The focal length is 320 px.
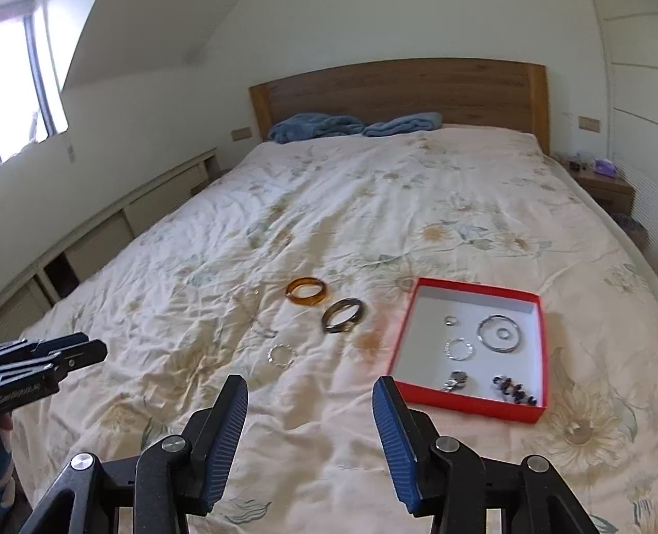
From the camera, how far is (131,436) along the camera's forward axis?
330mm

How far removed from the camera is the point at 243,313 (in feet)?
1.82

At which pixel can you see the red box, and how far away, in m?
[409, 342], 0.438 m

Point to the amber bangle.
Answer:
(306, 292)

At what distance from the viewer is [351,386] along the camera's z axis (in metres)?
0.40

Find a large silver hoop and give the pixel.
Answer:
[500,333]

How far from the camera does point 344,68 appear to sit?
1.67m

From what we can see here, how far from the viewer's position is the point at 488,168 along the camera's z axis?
1090mm

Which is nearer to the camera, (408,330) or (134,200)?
(408,330)

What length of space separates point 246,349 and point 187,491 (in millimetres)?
450

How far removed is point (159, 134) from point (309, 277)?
178.9cm

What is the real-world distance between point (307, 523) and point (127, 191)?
189.3 cm

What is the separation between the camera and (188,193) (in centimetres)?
205.2

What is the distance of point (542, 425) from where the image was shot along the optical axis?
283 mm

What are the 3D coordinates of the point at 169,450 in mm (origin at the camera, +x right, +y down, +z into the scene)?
(-42, 48, 66)

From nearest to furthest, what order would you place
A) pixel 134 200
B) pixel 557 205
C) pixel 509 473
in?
pixel 509 473 < pixel 557 205 < pixel 134 200

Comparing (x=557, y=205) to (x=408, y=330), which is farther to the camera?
(x=557, y=205)

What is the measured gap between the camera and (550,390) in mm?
316

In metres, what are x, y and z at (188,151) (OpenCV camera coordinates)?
(-0.981, -0.852, 2.020)

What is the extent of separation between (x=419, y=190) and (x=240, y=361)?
739mm
